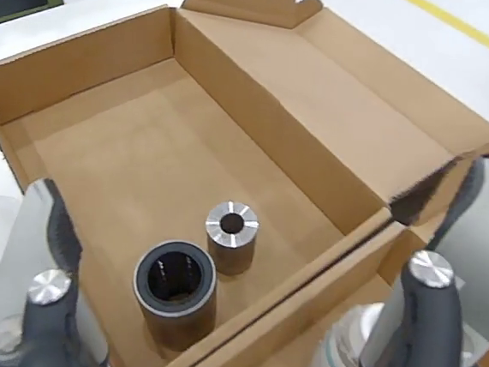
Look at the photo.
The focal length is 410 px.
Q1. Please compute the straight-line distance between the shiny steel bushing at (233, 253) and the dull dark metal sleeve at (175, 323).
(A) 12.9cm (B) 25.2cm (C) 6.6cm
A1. (C) 6.6cm

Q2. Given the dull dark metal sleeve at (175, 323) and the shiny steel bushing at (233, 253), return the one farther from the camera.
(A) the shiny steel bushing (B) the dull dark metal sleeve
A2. (A) the shiny steel bushing

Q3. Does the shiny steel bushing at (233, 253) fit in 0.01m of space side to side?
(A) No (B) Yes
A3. (A) No

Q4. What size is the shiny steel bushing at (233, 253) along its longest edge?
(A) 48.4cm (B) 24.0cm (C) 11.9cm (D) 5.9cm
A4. (D) 5.9cm

